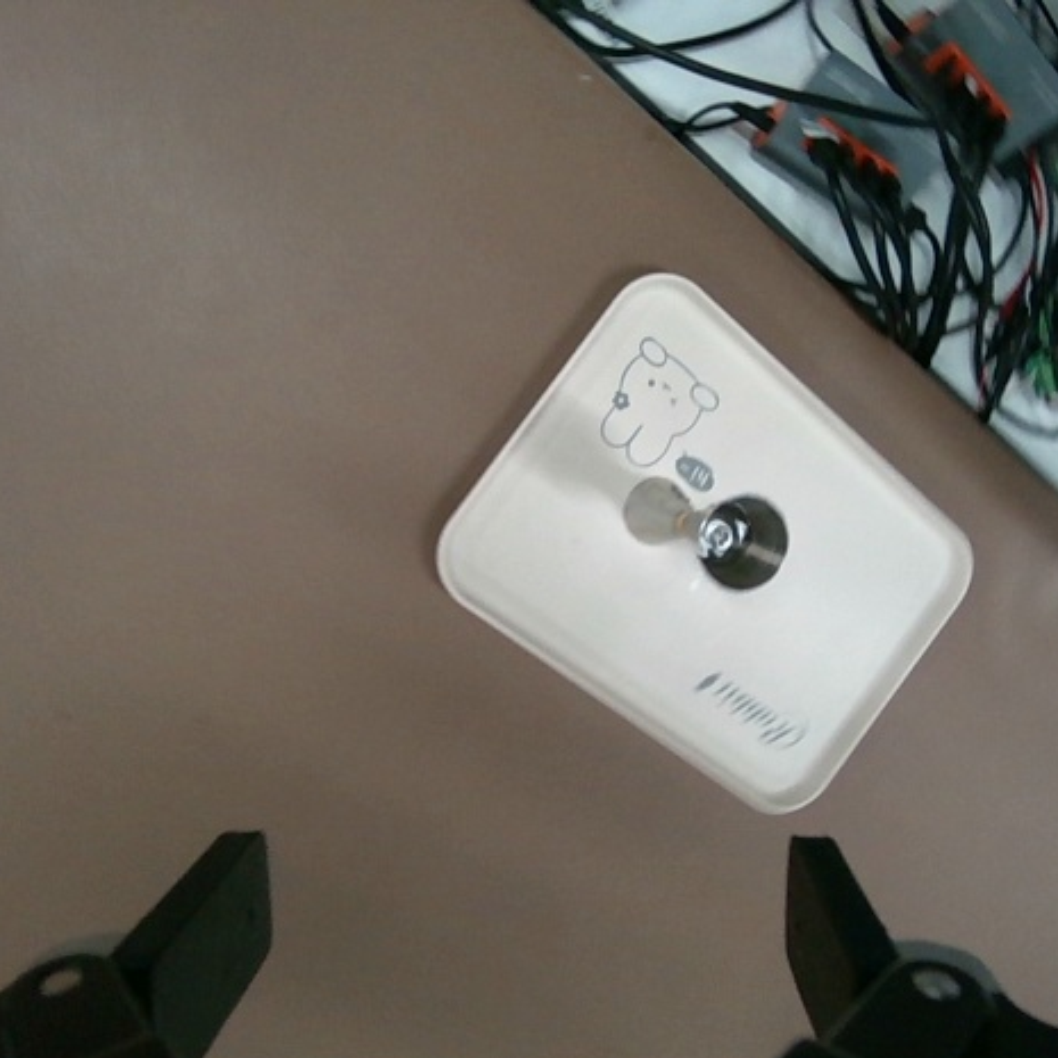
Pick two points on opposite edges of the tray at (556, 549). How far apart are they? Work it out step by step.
True span ~ 22.5 cm
Opposite edges: (601, 701), (822, 406)
Span in pixels = sqrt((822 - 601)**2 + (701 - 406)**2) = 369 px
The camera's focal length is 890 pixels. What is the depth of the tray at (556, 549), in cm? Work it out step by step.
Distance from the camera = focal length * true span / span in pixels = 890 * 22.5 / 369 = 54.3 cm
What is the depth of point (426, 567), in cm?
49.4
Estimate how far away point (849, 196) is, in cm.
51.4
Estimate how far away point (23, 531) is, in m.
0.43
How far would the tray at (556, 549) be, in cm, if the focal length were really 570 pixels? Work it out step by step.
Distance from the camera = focal length * true span / span in pixels = 570 * 22.5 / 369 = 34.8 cm
